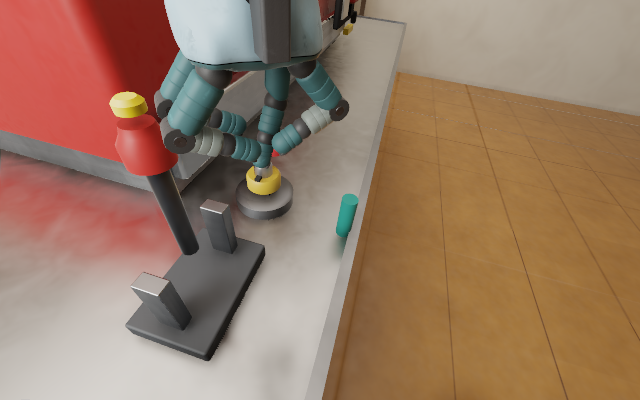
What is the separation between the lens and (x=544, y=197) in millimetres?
2001

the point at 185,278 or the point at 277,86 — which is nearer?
the point at 277,86

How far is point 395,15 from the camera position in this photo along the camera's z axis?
336.3 centimetres

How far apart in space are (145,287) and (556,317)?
1.776m

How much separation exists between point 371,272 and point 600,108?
164.56 inches

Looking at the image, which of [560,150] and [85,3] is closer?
[85,3]

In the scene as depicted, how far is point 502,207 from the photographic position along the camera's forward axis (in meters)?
1.877

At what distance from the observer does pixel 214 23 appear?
5.03 inches

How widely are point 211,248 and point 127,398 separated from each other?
0.206 meters

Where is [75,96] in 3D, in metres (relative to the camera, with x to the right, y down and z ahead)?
(-0.398, -0.169, 0.434)

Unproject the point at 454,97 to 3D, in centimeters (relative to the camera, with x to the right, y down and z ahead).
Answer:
(165.2, -125.9, 327.0)

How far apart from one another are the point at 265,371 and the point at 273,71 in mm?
358

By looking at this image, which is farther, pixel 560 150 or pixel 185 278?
pixel 560 150

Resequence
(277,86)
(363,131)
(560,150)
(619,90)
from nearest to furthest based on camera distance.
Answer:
(277,86), (363,131), (560,150), (619,90)

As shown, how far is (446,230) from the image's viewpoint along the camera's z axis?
5.491 ft

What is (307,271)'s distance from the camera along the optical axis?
462mm

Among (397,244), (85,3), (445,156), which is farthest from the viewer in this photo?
(445,156)

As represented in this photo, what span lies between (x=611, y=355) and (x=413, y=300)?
0.894 metres

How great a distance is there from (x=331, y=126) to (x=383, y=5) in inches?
134.49

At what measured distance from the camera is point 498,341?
1211 millimetres

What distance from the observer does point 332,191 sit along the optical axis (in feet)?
2.019

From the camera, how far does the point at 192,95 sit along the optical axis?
146mm

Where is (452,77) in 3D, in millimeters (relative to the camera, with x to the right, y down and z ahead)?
(1811, -1674, 3639)
